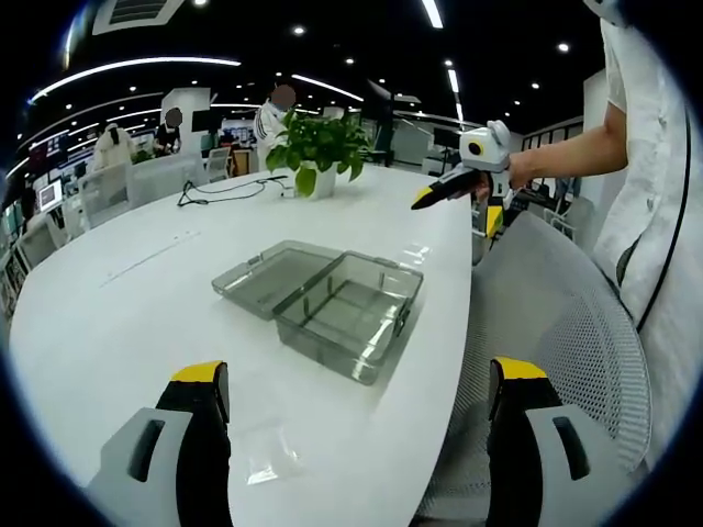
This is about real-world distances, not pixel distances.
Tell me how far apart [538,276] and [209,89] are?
6.14m

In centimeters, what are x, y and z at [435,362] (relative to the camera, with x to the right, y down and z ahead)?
(8.6, 11.0, 22.6)

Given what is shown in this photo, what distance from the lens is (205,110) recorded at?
2450 millimetres

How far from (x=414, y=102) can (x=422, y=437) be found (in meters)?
6.16

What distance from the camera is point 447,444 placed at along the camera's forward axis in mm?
151

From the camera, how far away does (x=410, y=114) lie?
15.864 ft

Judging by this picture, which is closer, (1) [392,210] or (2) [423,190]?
(2) [423,190]

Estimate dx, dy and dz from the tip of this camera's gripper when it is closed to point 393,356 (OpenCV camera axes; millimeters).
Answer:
(37, 43, 118)

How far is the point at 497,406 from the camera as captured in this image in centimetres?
6.9

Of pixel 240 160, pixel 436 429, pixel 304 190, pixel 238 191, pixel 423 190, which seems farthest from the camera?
pixel 240 160

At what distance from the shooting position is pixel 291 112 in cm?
65.0

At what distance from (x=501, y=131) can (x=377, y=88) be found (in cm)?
206.9

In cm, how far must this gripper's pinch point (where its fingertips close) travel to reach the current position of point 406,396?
11.0

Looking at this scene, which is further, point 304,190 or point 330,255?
point 304,190

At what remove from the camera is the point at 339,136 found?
641 millimetres

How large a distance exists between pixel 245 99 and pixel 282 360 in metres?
5.93

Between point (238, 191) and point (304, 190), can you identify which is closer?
point (304, 190)

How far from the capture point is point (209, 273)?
32.5 cm

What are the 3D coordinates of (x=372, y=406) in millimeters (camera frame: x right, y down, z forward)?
(15, 130, 179)

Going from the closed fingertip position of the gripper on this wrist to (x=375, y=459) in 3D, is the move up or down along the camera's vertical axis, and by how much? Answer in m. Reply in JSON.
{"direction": "down", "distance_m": 0.097}

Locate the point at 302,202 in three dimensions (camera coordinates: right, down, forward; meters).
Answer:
(-0.170, -0.189, 0.701)

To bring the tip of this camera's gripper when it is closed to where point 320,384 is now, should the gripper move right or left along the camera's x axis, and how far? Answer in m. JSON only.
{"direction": "left", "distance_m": 0.038}

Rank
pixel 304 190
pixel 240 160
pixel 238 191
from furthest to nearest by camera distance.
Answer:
pixel 240 160 → pixel 238 191 → pixel 304 190

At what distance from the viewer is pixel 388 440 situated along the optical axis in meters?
0.15

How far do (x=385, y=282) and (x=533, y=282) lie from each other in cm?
21.0

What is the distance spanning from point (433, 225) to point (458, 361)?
18.28 inches

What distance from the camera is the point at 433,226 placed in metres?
0.61
